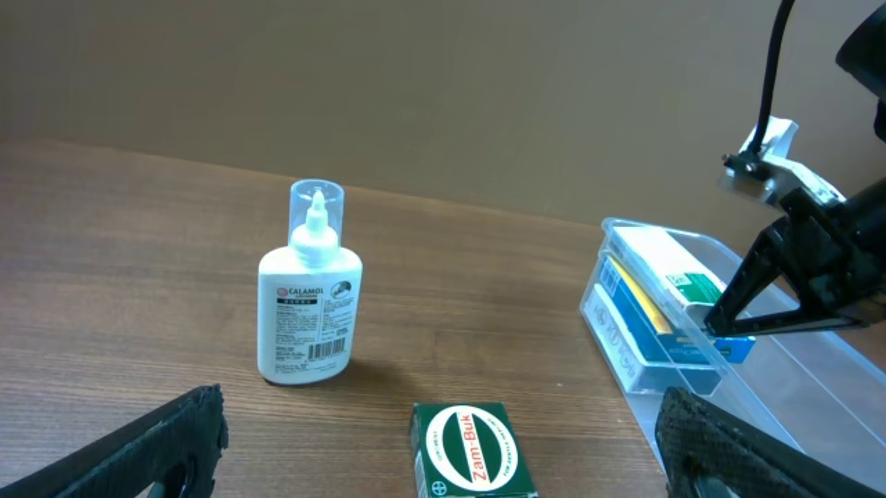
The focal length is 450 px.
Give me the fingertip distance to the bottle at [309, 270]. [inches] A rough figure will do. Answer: It measures 7 in.
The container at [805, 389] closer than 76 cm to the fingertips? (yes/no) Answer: yes
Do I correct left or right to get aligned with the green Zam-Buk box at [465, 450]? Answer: For the green Zam-Buk box at [465, 450], it's right.
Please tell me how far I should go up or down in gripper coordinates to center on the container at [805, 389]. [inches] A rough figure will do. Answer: It's 7 in down in the gripper's frame.
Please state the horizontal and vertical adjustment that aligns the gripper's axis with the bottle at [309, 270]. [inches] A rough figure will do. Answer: Move 3 in left and 2 in down.
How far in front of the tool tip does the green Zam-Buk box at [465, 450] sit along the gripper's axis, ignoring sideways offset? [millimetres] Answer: 113 mm in the pointing direction.
